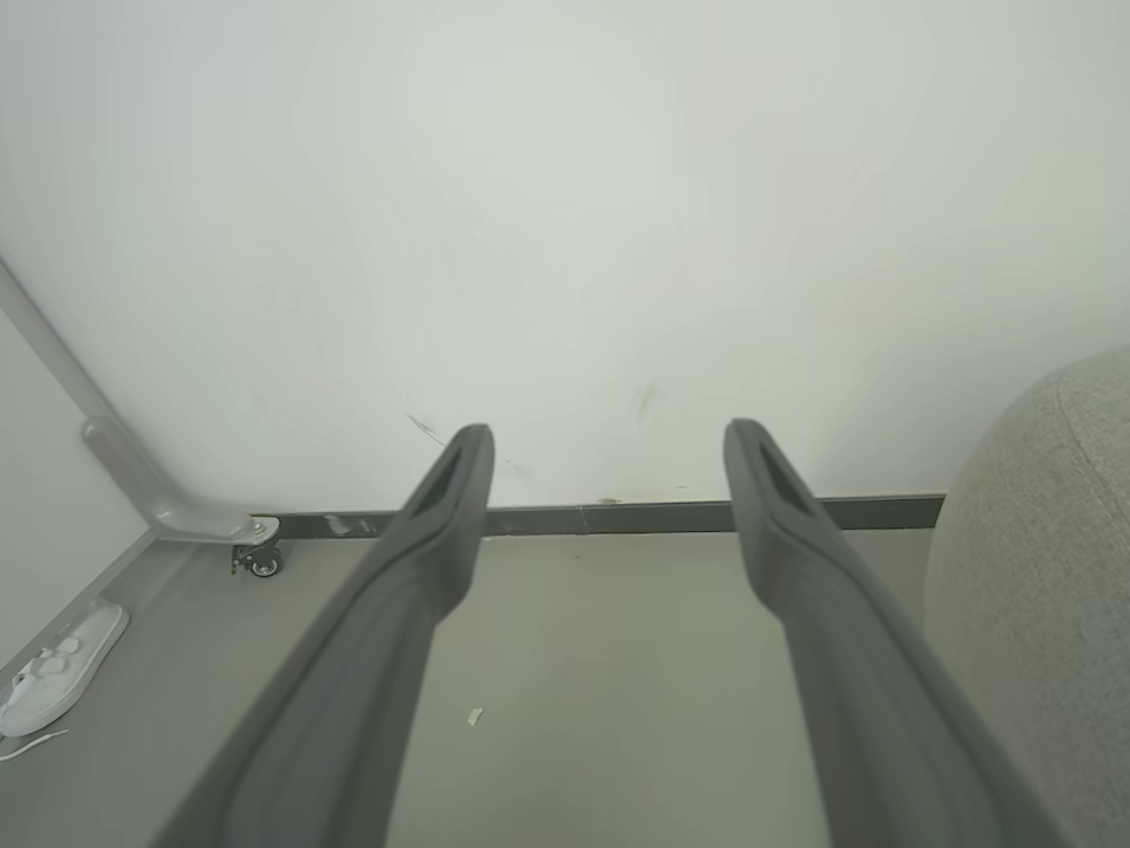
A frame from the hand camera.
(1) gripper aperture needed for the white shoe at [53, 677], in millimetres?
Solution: Something like 69 millimetres.
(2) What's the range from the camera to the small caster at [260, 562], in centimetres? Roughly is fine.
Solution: Looks like 78 centimetres.
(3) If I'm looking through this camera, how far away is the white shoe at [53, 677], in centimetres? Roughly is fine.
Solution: Estimated at 68 centimetres.
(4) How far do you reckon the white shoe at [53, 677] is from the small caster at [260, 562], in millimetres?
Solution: My estimate is 254 millimetres.
